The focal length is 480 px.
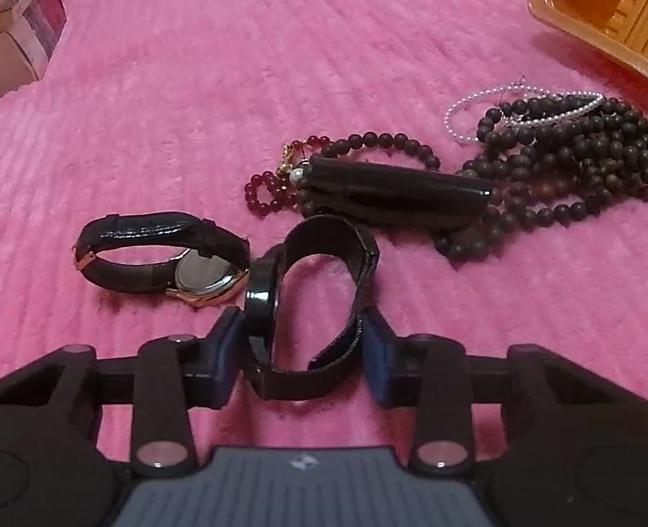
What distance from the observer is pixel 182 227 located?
177mm

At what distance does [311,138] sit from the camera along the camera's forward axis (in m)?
0.243

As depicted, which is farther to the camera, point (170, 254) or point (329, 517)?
point (170, 254)

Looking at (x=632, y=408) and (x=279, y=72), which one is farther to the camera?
(x=279, y=72)

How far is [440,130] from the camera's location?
0.780 feet

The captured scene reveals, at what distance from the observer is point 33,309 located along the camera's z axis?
0.201m

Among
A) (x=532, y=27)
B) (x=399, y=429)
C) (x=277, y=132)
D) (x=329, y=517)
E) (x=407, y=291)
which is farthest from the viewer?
(x=532, y=27)

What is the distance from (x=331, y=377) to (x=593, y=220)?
13.0 cm

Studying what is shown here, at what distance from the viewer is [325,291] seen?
185mm

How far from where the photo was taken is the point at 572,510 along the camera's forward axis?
0.161 feet

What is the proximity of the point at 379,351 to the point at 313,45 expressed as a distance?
278 mm

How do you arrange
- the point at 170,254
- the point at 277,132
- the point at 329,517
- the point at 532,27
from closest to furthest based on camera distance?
1. the point at 329,517
2. the point at 170,254
3. the point at 277,132
4. the point at 532,27

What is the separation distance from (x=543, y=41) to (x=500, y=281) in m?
0.215

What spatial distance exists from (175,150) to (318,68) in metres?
0.111

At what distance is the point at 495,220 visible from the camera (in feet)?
0.594

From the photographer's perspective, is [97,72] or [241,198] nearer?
[241,198]

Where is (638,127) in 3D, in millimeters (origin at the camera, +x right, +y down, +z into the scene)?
(153, -59, 187)

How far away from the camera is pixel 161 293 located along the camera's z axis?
7.68 inches

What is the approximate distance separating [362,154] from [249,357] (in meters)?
0.130

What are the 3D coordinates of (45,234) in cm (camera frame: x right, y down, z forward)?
(-15.7, -1.2, 23.6)

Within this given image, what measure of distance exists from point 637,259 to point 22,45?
0.521 meters

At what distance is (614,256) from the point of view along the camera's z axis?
0.169 meters

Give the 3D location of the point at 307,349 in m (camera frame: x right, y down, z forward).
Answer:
(-0.006, 0.031, 0.171)
